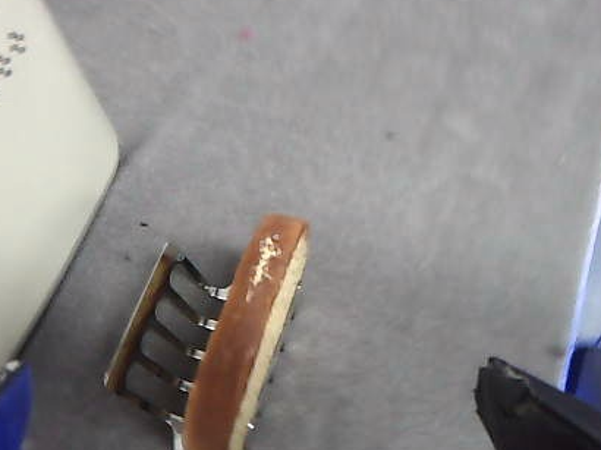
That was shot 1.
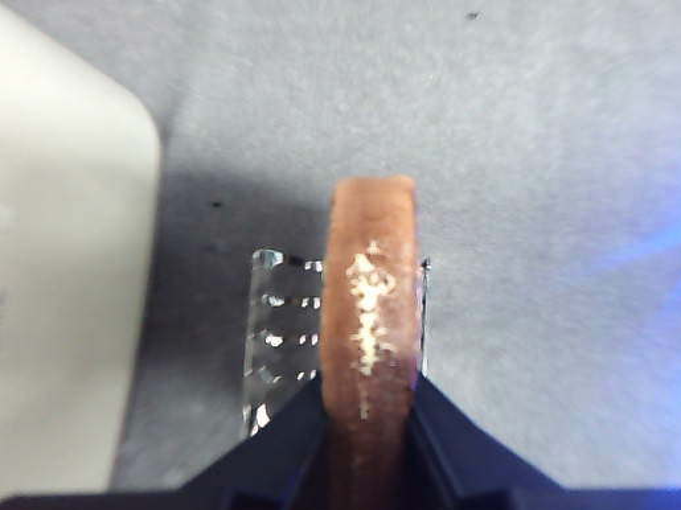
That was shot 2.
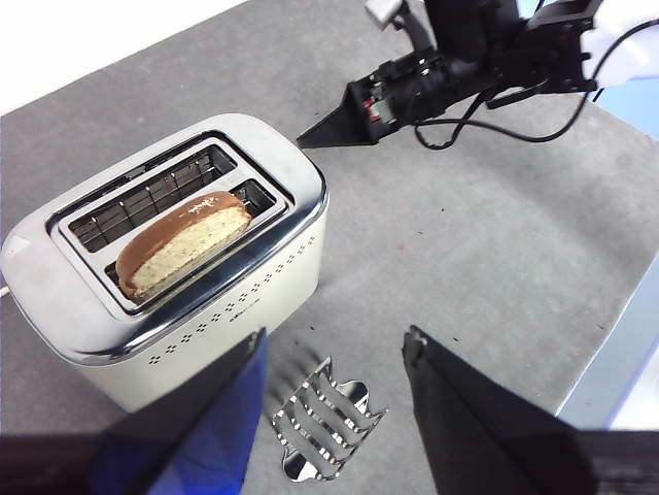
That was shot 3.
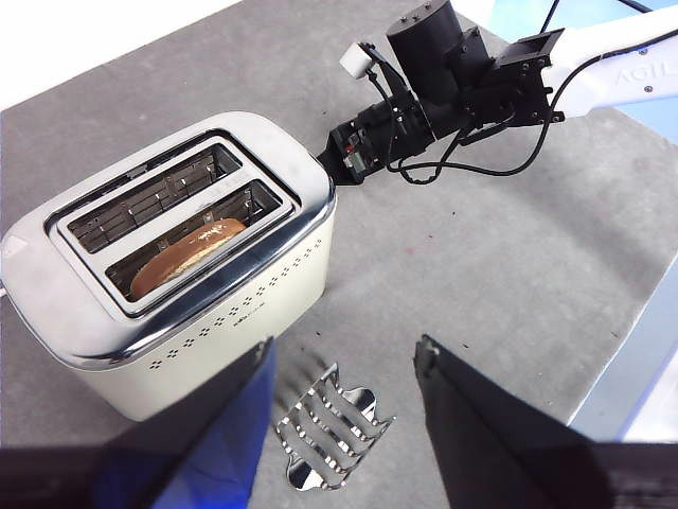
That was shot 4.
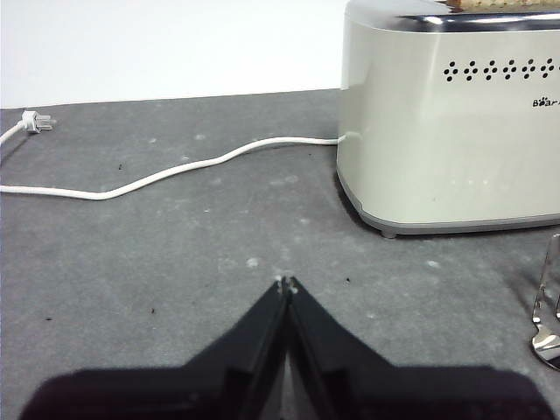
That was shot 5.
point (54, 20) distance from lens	63.7cm
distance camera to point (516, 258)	32.9cm
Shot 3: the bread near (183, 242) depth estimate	32.9cm
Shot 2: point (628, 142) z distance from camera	29.1cm
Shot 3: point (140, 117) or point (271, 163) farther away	point (140, 117)
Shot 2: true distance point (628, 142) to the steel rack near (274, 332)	20.4cm
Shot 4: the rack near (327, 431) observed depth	48.0cm
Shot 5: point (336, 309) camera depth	28.6cm
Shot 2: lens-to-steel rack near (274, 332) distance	32.0cm
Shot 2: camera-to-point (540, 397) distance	29.2cm
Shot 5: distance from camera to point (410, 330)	26.9cm
